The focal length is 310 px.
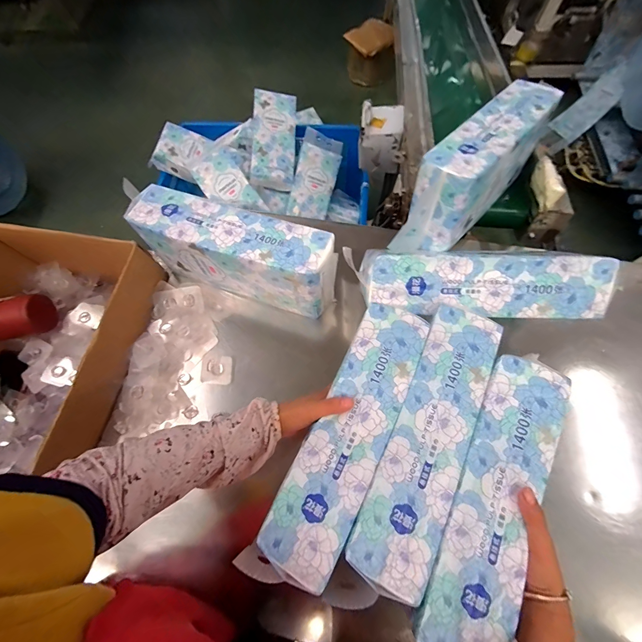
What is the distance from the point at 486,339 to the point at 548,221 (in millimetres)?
377

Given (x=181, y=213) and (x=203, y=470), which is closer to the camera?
(x=203, y=470)

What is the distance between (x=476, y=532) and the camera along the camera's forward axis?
0.340 meters

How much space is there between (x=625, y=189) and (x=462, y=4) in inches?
38.16

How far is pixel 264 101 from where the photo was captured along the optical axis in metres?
1.153

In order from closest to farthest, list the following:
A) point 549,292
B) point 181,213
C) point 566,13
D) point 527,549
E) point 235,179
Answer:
point 527,549 → point 549,292 → point 181,213 → point 235,179 → point 566,13

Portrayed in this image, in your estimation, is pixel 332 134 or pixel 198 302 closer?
pixel 198 302

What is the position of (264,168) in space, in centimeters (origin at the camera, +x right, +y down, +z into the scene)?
(-20.8, -55.6, 114.7)

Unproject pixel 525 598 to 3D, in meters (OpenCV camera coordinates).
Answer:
(0.216, 0.293, 0.333)

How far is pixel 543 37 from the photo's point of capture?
5.649ft

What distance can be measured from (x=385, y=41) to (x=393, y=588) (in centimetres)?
232.8

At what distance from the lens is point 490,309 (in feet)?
1.550

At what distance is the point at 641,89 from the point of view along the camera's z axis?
1.222m

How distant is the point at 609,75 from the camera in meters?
1.393

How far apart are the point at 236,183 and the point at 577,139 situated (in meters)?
1.617

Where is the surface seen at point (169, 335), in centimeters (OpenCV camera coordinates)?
(-27.8, 2.7, 57.7)

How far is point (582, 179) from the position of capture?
1.487 meters

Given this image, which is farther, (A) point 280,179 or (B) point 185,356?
(A) point 280,179

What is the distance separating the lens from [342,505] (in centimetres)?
35.7

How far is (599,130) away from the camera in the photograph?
1460 mm

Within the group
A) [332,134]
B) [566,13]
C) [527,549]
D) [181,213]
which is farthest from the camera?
[566,13]

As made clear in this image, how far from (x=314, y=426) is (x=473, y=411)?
0.652 feet

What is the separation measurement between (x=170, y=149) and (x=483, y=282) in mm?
1171
